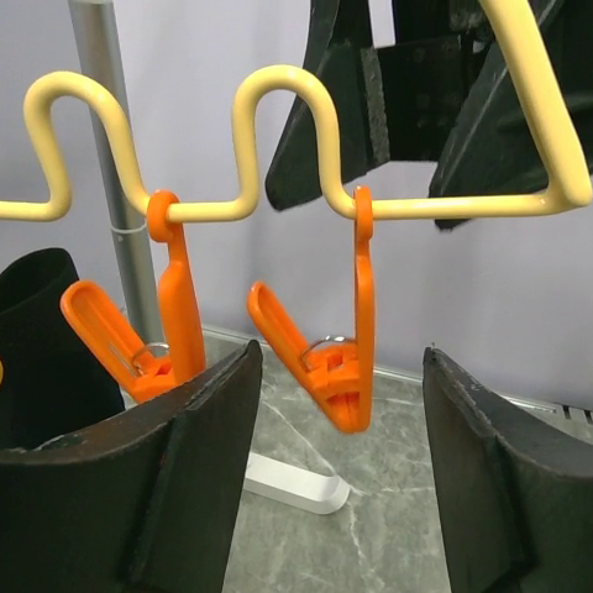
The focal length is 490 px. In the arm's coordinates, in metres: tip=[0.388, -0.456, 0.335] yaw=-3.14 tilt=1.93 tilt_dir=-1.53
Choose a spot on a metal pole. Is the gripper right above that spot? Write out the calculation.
Metal pole: at (92, 17)
Going straight down, the gripper lands: below the image
Gap right in the image ≈ -0.146 m
Gap up in the image ≈ 0.166 m
Image right, in the arm's axes = (cos(yaw), sin(yaw)) = (cos(-3.14), sin(-3.14)) = (-1.000, -0.002)
Image up, in the arm's axes = (-sin(yaw), cos(yaw)) = (0.002, -1.000)
Move = gap right × image right + gap up × image up = -0.146 × (-1.000, -0.002) + 0.166 × (0.002, -1.000) = (0.146, -0.166) m
Goal = tip + move = (0.388, -0.456) + (0.146, -0.166) = (0.534, -0.622) m
Distance to move = √(0.146² + (-0.166)²) = 0.221 m
Lined up (within 0.02 m)? 0.221 ≥ 0.02, so no
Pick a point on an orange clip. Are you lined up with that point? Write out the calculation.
Orange clip: at (335, 371)
Going straight down, the gripper lands: below the image
Gap right in the image ≈ -0.001 m
Gap up in the image ≈ -0.013 m (as if seen from straight overhead; perspective puts the point's pixel above the landing spot)
Image right, in the arm's axes = (cos(yaw), sin(yaw)) = (cos(-3.14), sin(-3.14)) = (-1.000, -0.002)
Image up, in the arm's axes = (-sin(yaw), cos(yaw)) = (0.002, -1.000)
Move = gap right × image right + gap up × image up = -0.001 × (-1.000, -0.002) + (-0.013) × (0.002, -1.000) = (0.001, 0.013) m
Goal = tip + move = (0.388, -0.456) + (0.001, 0.013) = (0.389, -0.443) m
Distance to move = √(0.001² + 0.013²) = 0.013 m
Lined up (within 0.02 m)? 0.013 < 0.02, so yes
